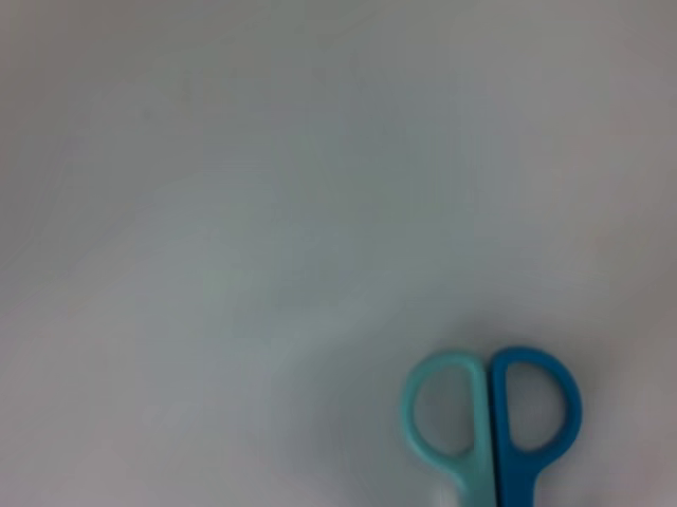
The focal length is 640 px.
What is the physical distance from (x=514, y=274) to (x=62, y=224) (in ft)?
0.467

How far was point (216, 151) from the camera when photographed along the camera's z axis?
0.206 meters

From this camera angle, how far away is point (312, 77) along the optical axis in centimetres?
20.8

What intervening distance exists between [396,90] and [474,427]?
10.8 cm

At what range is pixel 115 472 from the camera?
0.194m

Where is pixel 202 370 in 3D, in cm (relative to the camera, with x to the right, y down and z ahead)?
(-4.4, 3.5, 19.7)

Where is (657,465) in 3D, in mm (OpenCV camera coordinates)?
(91, 62, 189)

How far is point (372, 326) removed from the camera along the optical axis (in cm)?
19.7

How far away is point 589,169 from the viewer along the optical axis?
0.201m

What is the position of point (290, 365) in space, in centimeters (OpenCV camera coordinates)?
(-1.7, 3.4, 19.6)

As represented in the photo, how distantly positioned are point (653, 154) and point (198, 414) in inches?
6.34

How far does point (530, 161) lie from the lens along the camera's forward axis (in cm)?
20.2

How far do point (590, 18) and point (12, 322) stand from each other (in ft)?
0.676

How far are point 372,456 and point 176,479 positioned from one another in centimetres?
5.9

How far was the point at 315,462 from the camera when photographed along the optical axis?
19.3 cm

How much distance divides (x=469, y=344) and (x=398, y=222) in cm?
4.3

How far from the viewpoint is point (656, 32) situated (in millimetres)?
205

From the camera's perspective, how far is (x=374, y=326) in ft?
0.646
